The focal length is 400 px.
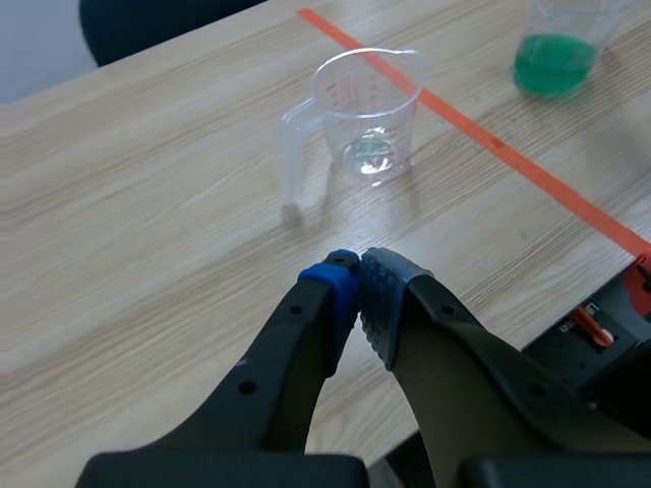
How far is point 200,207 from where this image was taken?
0.381 m

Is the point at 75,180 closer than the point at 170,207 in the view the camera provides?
No

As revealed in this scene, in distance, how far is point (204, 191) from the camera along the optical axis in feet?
1.289

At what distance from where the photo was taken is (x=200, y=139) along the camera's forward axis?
0.438 meters

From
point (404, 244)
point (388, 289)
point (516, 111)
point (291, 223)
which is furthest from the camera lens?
point (516, 111)

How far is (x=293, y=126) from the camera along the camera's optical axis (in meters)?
0.324

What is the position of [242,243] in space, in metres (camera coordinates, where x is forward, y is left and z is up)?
(0.353, 0.076, 0.008)

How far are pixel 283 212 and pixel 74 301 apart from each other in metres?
0.192

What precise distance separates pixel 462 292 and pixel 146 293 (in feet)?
0.839

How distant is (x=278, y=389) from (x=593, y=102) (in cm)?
48.1

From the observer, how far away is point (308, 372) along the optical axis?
0.288 feet

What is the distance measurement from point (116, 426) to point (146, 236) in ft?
0.544

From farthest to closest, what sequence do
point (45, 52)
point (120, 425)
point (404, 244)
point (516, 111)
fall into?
point (45, 52), point (516, 111), point (404, 244), point (120, 425)

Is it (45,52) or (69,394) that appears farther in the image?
(45,52)

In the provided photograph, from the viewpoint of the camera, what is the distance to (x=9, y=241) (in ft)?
1.243

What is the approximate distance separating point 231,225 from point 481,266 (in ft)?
0.719

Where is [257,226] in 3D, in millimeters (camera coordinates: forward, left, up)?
(362, 64, 23)

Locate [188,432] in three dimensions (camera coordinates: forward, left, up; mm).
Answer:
(59, 21, -27)

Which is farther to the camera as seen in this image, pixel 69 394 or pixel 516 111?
pixel 516 111

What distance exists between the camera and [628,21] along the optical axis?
48.3 centimetres

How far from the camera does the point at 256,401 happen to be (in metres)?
0.065

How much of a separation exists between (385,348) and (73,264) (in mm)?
346

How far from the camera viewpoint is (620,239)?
0.320 metres
